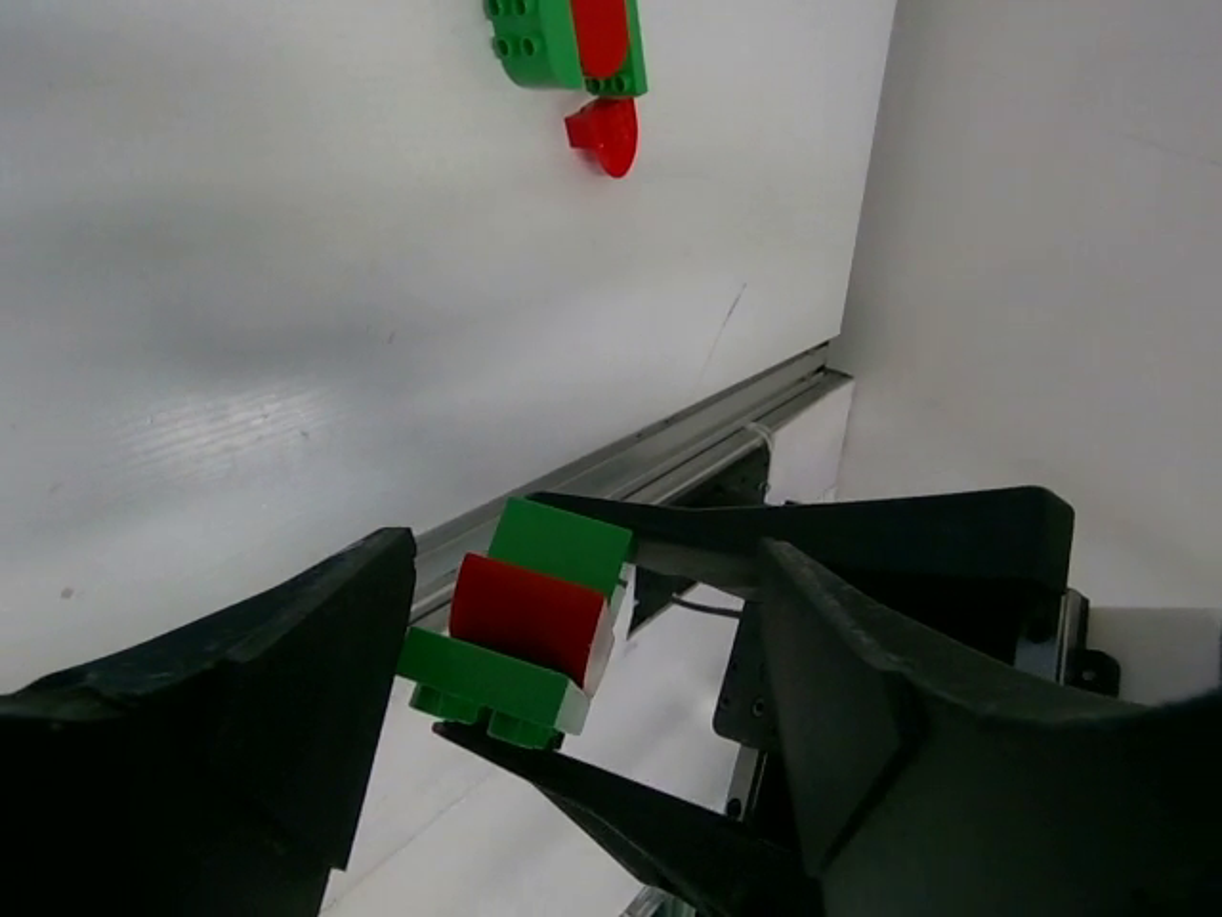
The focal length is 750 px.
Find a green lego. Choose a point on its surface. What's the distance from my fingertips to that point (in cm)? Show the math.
Where the fingertips would meet: pixel (580, 549), depth ~ 14.9 cm
Green lego: pixel (531, 29), depth ~ 32.6 cm
Ahead = object depth - fingertip depth = 32.6 - 14.9 = 17.7 cm
Right of the fingertips ~ -2.9 cm
Down from the fingertips ~ -20.8 cm
Distance = sqrt(ahead**2 + right**2 + down**2) = sqrt(17.7**2 + (-2.9)**2 + (-20.8)**2) = 27.5 cm
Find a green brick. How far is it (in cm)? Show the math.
Position in the image: (566, 545)
Opposite edges: (499, 522), (621, 565)
Size in the image = sqrt((621 - 499)**2 + (565 - 522)**2) = 129 px
True size ~ 3.2 cm
Depth = focal length * true size / size in the image = 750 * 3.2 / 129 = 18.6 cm
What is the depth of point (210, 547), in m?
0.310
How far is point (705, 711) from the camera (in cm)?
81.4
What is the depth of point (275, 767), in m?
0.092
